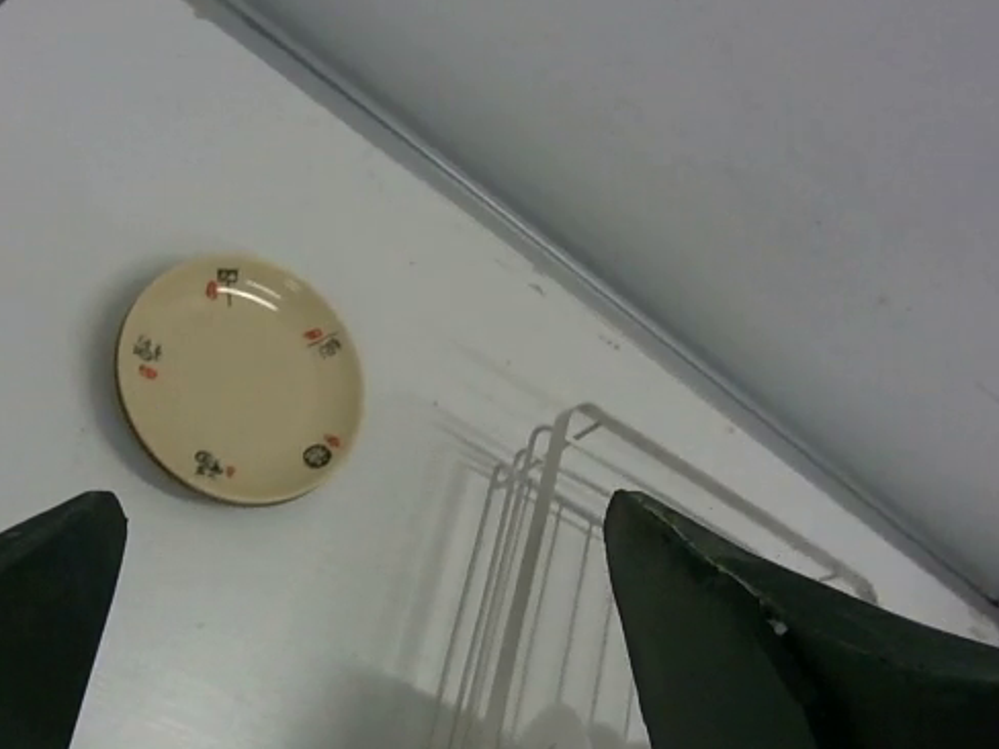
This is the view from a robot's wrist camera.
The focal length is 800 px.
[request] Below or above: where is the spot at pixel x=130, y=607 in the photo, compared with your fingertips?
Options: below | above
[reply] below
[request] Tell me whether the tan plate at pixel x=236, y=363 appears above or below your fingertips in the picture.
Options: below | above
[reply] above
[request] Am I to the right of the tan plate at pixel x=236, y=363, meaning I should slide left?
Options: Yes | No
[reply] Yes
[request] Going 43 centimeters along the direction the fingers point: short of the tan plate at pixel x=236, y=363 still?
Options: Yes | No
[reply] No
